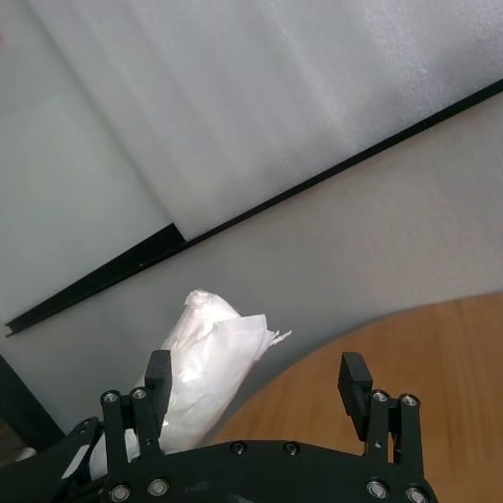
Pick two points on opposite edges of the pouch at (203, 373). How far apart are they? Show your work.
Physical span ≈ 4.5 cm
Endpoints: (164, 341), (232, 397)
Span in the image = √((232 - 164)² + (397 - 341)²) = 88 px
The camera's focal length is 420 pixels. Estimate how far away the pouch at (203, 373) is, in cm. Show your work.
Distance from the camera = focal length × physical span / span in the image = 420 × 4.5 / 88 = 21.5 cm
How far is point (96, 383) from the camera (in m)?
1.548
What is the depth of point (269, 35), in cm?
50.9
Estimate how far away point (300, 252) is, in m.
0.686
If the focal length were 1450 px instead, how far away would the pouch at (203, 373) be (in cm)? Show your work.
Distance from the camera = focal length × physical span / span in the image = 1450 × 4.5 / 88 = 74.1 cm
